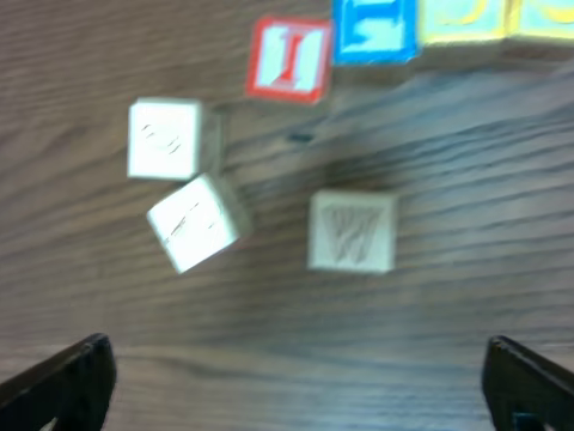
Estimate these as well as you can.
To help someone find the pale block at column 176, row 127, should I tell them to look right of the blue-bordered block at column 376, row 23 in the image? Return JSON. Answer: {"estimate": "no"}
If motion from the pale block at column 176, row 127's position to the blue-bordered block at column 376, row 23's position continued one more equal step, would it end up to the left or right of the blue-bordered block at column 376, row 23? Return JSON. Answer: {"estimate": "right"}
